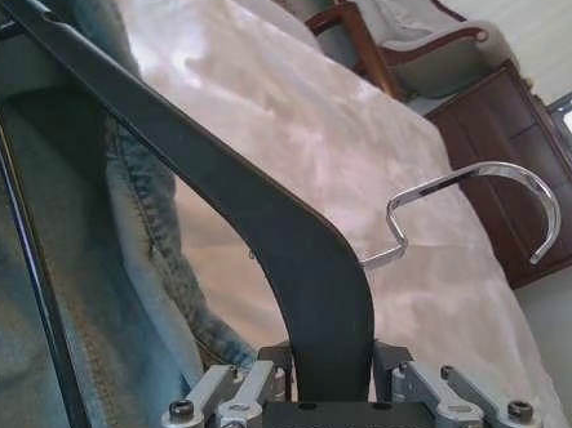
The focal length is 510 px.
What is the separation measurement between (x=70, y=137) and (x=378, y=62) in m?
1.42

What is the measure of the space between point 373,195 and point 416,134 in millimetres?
498

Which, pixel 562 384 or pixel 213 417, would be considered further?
pixel 562 384

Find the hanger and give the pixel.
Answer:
(199, 161)

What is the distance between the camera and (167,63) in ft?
1.95

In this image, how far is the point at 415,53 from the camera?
288.6cm

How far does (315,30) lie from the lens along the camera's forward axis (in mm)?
1723

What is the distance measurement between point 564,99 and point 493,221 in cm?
94.1

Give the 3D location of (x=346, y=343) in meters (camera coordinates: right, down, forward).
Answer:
(0.025, 0.054, 0.206)

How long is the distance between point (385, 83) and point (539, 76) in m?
2.09

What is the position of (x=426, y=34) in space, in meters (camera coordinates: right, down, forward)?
(0.814, -1.038, 2.931)

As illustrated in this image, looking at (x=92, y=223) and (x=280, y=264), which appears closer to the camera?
(x=280, y=264)

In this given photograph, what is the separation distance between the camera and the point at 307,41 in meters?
1.58

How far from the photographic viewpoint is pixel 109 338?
1.207 ft

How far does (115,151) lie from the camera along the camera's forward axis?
37.4 centimetres

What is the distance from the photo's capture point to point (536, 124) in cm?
273.5

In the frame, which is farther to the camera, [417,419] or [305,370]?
[305,370]

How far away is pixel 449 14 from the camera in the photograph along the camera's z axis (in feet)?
11.30
